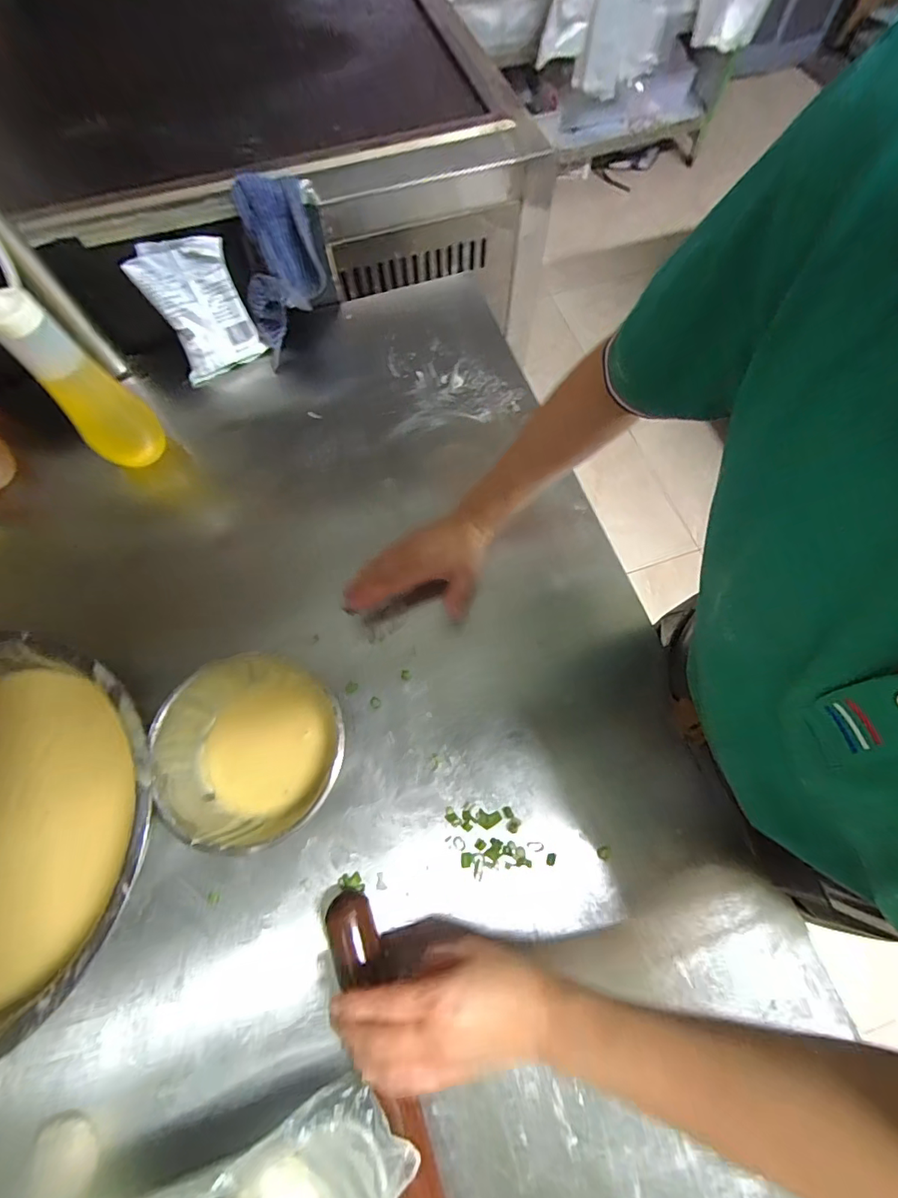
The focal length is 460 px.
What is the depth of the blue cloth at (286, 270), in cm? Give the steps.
Opposite edges: (254, 173), (277, 363)
True span: about 24.1 cm
Span in pixels = sqrt((277 - 254)^2 + (363 - 173)^2) = 191 px
Depth = focal length * true span / span in pixels = 460 * 24.1 / 191 = 58.0 cm
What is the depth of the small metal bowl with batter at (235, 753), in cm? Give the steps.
Opposite edges: (249, 654), (249, 850)
True span: about 18.5 cm
Span in pixels = 850 - 654 = 196 px
Depth = focal length * true span / span in pixels = 460 * 18.5 / 196 = 43.4 cm
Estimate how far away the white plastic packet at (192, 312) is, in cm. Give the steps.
Opposite edges: (148, 241), (212, 380)
True span: about 19.4 cm
Span in pixels = sqrt((212 - 148)^2 + (380 - 241)^2) = 153 px
Depth = focal length * true span / span in pixels = 460 * 19.4 / 153 = 58.3 cm
